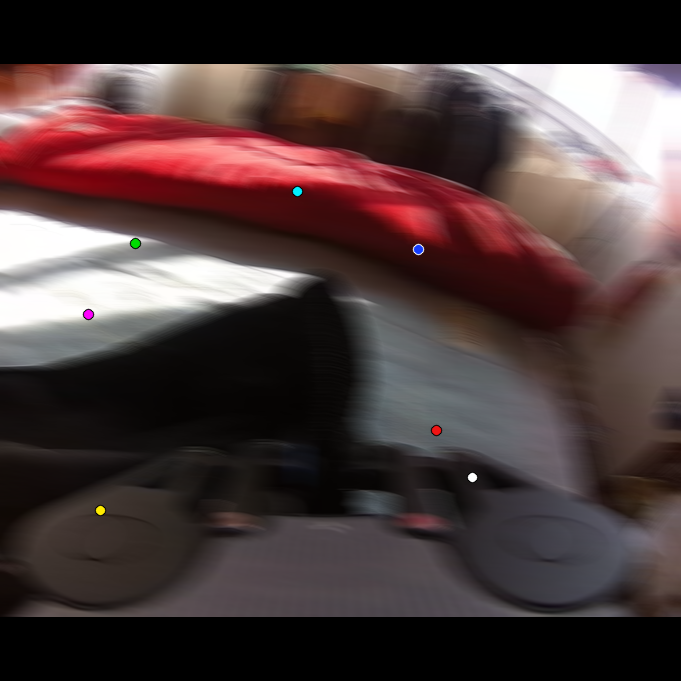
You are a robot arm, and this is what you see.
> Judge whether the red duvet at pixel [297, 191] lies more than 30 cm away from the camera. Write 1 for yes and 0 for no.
1
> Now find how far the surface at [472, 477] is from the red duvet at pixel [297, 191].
50.6 cm
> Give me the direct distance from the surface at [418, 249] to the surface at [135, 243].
46.4 cm
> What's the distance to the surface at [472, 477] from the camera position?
7.2 cm
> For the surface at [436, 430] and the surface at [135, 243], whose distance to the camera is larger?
The surface at [135, 243]
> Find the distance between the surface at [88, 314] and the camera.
30.3 cm
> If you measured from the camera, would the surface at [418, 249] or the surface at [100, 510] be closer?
The surface at [100, 510]
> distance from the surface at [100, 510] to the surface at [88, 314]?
36.4 cm
